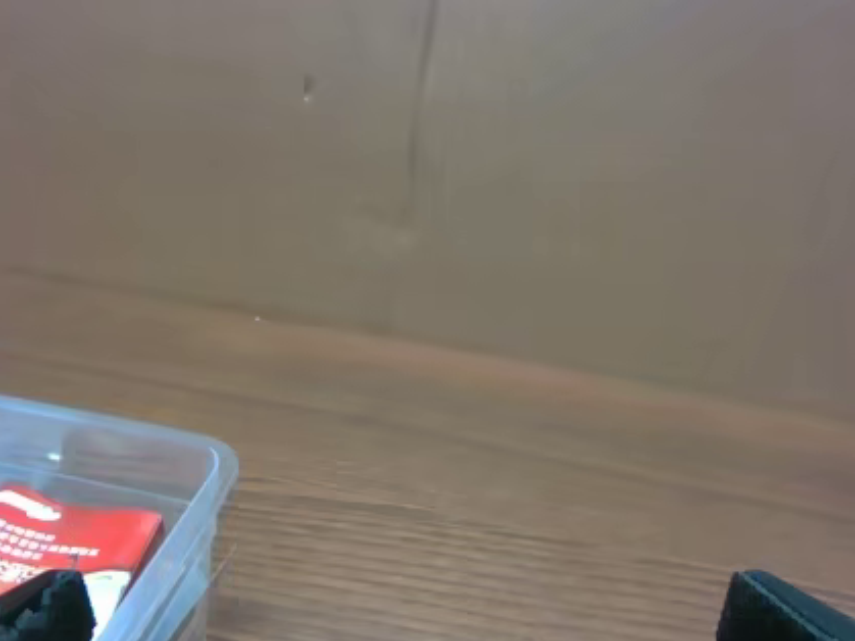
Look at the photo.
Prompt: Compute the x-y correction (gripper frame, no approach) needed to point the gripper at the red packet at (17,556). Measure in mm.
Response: Move the gripper 143 millimeters left and 97 millimeters down.

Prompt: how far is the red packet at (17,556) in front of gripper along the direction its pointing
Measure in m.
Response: 0.122 meters.

